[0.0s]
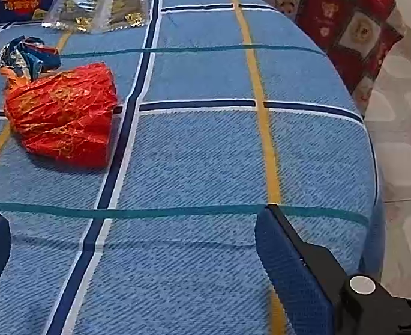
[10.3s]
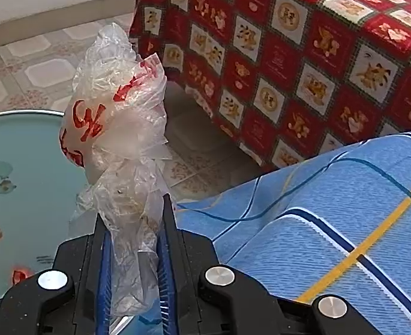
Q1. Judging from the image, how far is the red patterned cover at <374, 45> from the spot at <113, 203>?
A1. 57.5 cm

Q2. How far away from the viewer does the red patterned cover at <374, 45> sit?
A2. 54.5 cm

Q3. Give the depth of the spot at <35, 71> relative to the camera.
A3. 134.3 cm

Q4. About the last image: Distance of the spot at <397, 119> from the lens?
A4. 56.7 cm

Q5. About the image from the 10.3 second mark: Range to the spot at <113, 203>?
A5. 10.6 cm

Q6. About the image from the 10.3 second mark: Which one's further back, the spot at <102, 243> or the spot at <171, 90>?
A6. the spot at <171, 90>

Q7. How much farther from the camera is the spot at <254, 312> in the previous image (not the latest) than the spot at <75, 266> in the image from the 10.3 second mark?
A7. 5.0 cm

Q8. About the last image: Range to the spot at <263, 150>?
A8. 87.2 cm

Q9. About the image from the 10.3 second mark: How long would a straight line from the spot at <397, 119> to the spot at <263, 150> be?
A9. 36.3 cm

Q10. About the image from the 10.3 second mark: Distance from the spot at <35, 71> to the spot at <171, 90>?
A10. 56.8 cm

